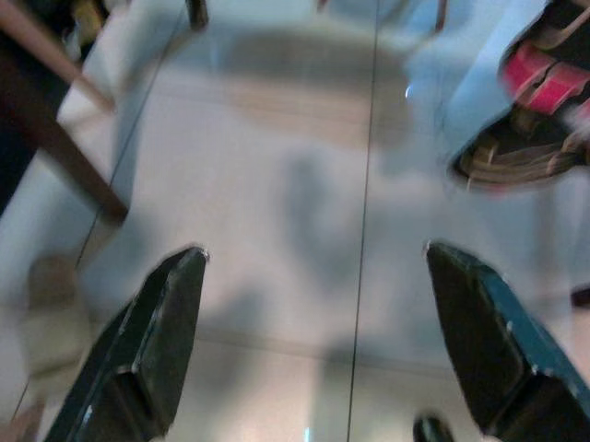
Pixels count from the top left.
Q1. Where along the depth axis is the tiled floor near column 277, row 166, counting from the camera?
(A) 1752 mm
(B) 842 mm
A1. B

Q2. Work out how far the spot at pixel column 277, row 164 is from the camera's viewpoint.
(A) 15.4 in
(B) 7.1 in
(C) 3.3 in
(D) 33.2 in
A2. D

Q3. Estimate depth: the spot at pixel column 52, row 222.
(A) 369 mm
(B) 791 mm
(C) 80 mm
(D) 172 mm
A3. B

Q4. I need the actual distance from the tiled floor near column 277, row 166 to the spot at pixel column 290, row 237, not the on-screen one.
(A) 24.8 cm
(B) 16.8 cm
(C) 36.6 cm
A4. B

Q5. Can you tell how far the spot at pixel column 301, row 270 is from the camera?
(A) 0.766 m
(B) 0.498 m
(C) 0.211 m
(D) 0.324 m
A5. A

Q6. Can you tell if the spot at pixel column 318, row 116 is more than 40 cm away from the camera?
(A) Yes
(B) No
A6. A

